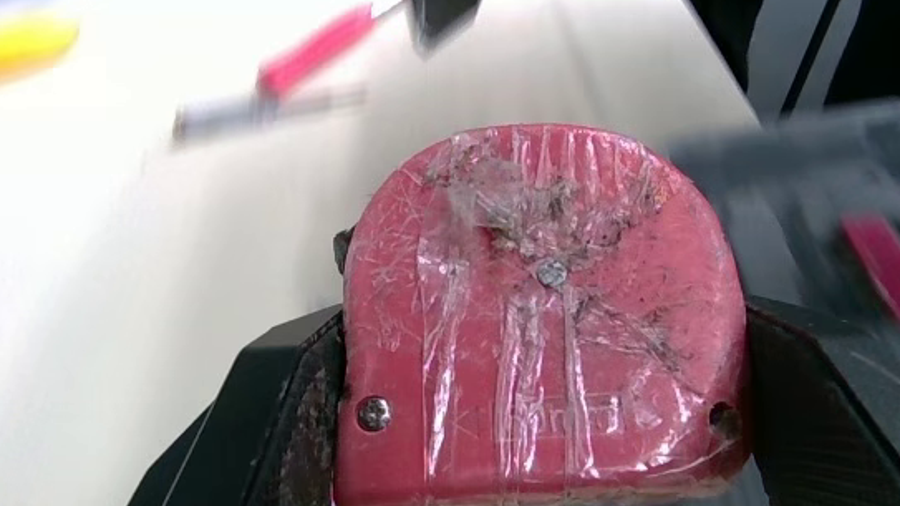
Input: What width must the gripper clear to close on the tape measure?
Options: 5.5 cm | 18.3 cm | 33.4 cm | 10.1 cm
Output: 5.5 cm
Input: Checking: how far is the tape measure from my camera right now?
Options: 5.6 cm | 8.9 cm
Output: 8.9 cm
